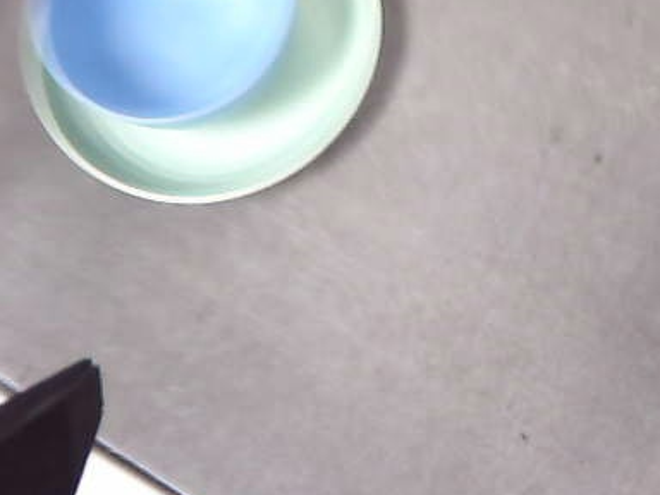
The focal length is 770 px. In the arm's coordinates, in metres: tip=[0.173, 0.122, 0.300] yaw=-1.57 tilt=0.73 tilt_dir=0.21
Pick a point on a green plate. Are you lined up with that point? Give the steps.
Green plate: pixel (236, 152)
Spot straight below the gripper: (483, 443)
Offset right in the image ≈ -0.133 m
Offset up in the image ≈ 0.154 m
Image right, in the arm's axes = (cos(yaw), sin(yaw)) = (cos(-1.57), sin(-1.57)) = (0.001, -1.000)
Image up, in the arm's axes = (-sin(yaw), cos(yaw)) = (1.000, 0.001)
Move = offset right × image right + offset up × image up = -0.133 × (0.001, -1.000) + 0.154 × (1.000, 0.001) = (0.154, 0.133) m
Goal = tip + move = (0.173, 0.122) + (0.154, 0.133) = (0.327, 0.255) m
Length of the move = √(0.154² + 0.133²) = 0.203 m
Lined up (within 0.02 m)? 0.203 ≥ 0.02, so no
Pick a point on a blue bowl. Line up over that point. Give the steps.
Blue bowl: pixel (162, 14)
Spot straight below the gripper: (483, 443)
Offset right in the image ≈ -0.177 m
Offset up in the image ≈ 0.234 m
Image right, in the arm's axes = (cos(yaw), sin(yaw)) = (cos(-1.57), sin(-1.57)) = (0.001, -1.000)
Image up, in the arm's axes = (-sin(yaw), cos(yaw)) = (1.000, 0.001)
Move = offset right × image right + offset up × image up = -0.177 × (0.001, -1.000) + 0.234 × (1.000, 0.001) = (0.234, 0.177) m
Goal = tip + move = (0.173, 0.122) + (0.234, 0.177) = (0.407, 0.299) m
Length of the move = √(0.234² + 0.177²) = 0.293 m
Lined up before the move (within 0.02 m)? 0.293 ≥ 0.02, so no
